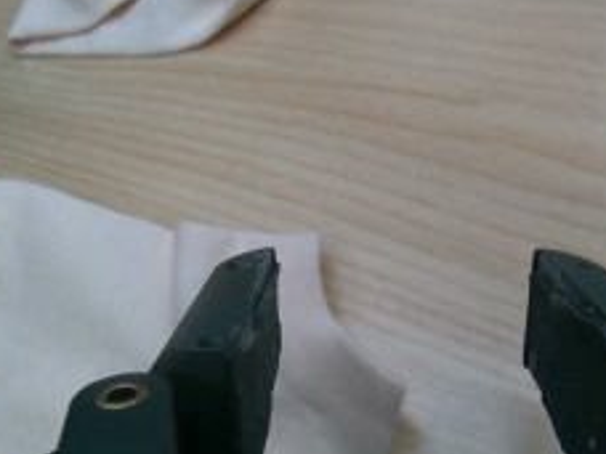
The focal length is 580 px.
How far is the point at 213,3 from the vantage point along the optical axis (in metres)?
0.243

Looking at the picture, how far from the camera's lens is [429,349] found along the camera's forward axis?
0.135 metres

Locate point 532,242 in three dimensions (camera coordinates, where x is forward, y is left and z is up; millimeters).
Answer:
(145, -60, -4)

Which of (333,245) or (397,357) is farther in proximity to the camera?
(333,245)

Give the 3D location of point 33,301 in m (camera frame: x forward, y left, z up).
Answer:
(0.171, 0.076, -0.021)

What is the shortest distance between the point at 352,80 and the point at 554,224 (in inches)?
3.49

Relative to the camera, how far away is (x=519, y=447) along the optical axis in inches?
4.57

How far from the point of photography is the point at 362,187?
172 millimetres

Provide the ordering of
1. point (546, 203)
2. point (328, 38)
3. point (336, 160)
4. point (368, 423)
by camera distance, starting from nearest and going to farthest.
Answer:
point (368, 423)
point (546, 203)
point (336, 160)
point (328, 38)

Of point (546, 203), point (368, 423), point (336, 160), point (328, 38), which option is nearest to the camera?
point (368, 423)

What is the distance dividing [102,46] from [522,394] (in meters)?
0.217

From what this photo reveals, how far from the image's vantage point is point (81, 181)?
8.16 inches

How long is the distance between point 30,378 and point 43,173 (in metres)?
0.085

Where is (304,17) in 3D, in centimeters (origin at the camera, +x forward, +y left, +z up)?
(23.2, -0.1, 8.2)

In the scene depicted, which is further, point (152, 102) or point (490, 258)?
point (152, 102)

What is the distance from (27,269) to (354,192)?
9.8 centimetres

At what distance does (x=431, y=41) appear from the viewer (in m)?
0.203

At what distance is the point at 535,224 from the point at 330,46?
10.7 cm

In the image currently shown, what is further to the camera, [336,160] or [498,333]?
[336,160]

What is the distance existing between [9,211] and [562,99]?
0.173 metres

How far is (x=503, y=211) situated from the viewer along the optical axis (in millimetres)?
153

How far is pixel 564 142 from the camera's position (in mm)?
161

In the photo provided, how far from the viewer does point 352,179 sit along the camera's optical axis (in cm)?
17.4
